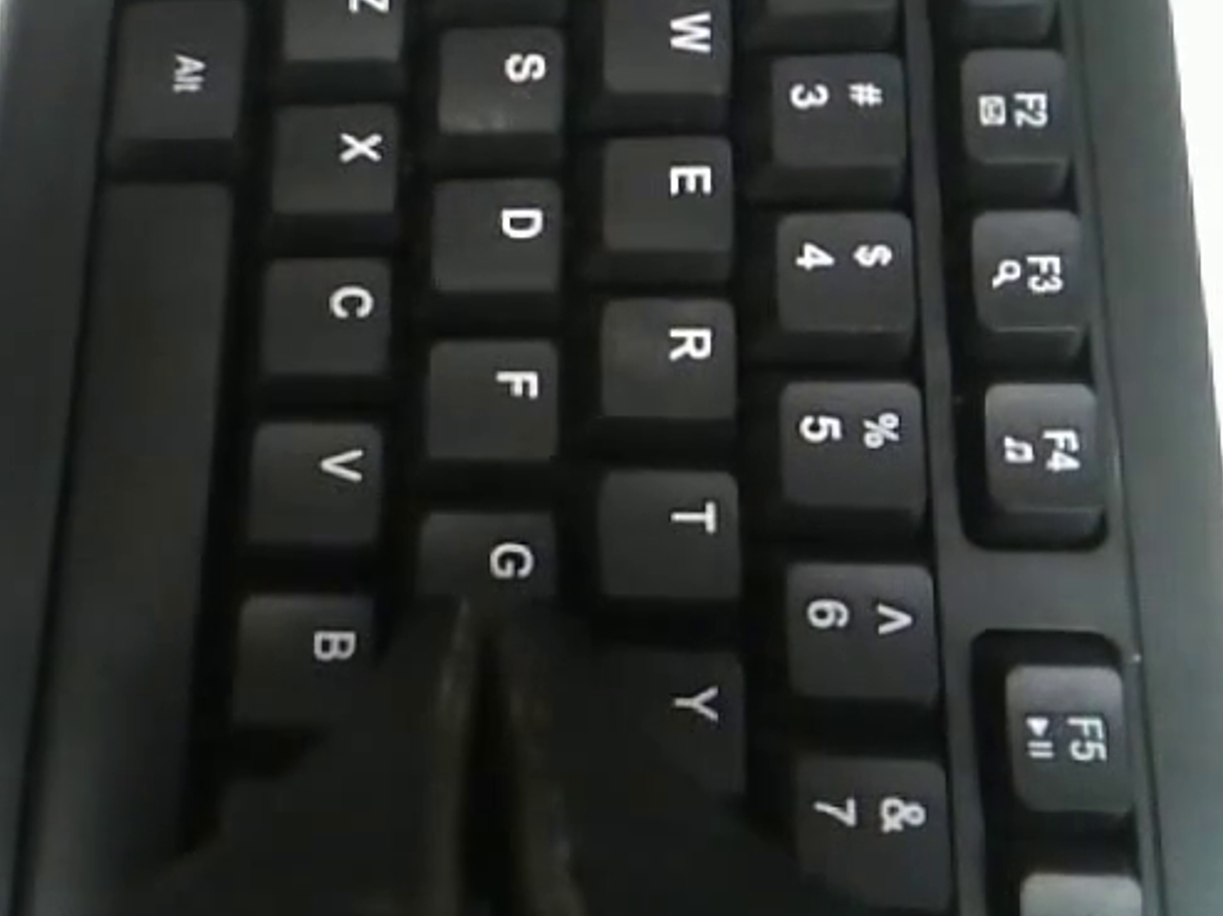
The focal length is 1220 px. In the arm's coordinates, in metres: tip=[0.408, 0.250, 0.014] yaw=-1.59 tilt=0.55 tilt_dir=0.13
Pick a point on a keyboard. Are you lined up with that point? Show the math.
Keyboard: pixel (664, 251)
Where the gripper would land: (488, 742)
Error right in the image: about 0.018 m
Error up in the image: about 0.052 m
Image right, in the arm's axes = (cos(yaw), sin(yaw)) = (cos(-1.59), sin(-1.59)) = (-0.019, -1.000)
Image up, in the arm's axes = (-sin(yaw), cos(yaw)) = (1.000, -0.019)
Move = error right * image right + error up * image up = 0.018 * (-0.019, -1.000) + 0.052 * (1.000, -0.019) = (0.052, -0.019) m
Goal = tip + move = (0.408, 0.250) + (0.052, -0.019) = (0.460, 0.231) m
Length of the move = sqrt(0.052^2 + (-0.019)^2) = 0.055 m
Lined up (within 0.02 m)? 0.055 >= 0.02, so no
